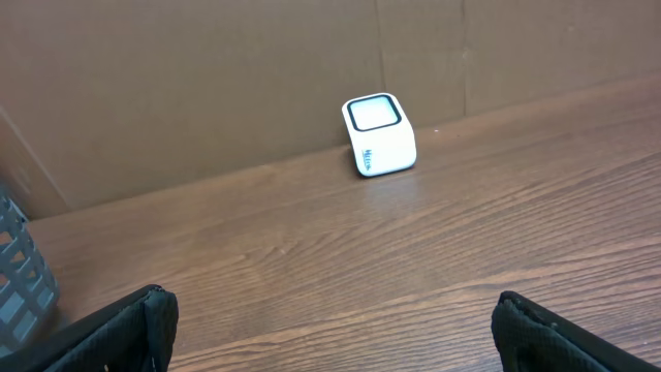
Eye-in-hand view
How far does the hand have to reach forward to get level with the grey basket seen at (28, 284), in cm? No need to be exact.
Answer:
Roughly 16 cm.
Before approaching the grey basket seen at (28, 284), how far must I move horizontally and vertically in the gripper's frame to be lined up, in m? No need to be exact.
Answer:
Shift 0.28 m left and 0.14 m down.
